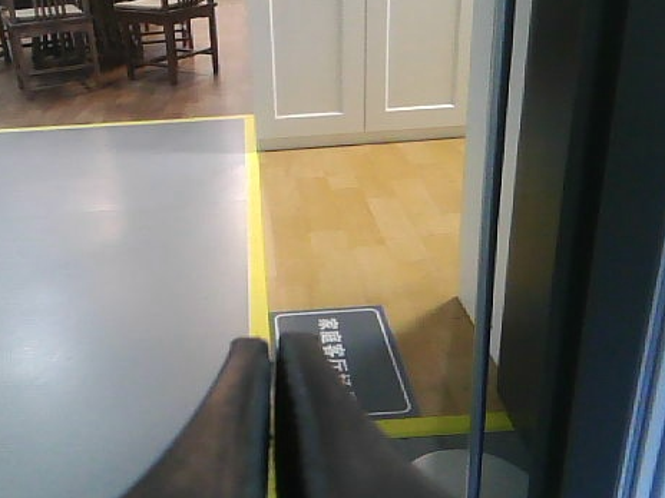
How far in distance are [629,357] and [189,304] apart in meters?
1.661

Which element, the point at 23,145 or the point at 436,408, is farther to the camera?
the point at 23,145

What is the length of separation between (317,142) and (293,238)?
1.030 meters

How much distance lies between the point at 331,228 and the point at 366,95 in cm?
103.5

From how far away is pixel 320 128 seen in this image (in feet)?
10.749

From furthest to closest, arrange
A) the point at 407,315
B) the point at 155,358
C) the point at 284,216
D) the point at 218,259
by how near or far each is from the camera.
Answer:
the point at 284,216 > the point at 218,259 > the point at 407,315 > the point at 155,358

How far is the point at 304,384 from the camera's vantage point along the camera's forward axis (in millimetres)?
100

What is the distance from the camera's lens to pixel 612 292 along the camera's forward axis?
1.359ft

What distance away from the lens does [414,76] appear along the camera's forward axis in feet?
10.560

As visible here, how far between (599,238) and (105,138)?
327.9 centimetres

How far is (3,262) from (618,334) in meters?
2.176

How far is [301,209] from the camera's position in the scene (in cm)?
258.4

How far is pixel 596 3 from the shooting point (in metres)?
0.384

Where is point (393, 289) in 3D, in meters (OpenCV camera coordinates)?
(0.172, 0.116, 2.051)

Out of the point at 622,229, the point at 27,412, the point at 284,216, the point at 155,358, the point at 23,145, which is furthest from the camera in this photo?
the point at 23,145

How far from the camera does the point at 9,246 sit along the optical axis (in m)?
2.333

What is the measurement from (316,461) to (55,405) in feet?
5.478

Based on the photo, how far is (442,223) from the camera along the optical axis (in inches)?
95.65

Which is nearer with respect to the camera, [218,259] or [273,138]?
[218,259]

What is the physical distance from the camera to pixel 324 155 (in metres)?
3.102

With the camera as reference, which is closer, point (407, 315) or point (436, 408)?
point (436, 408)

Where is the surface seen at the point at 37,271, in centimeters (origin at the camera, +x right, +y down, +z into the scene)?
(-92.3, 7.1, 216.7)

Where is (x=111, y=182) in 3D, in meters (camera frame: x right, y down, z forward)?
(-0.911, -0.273, 2.848)
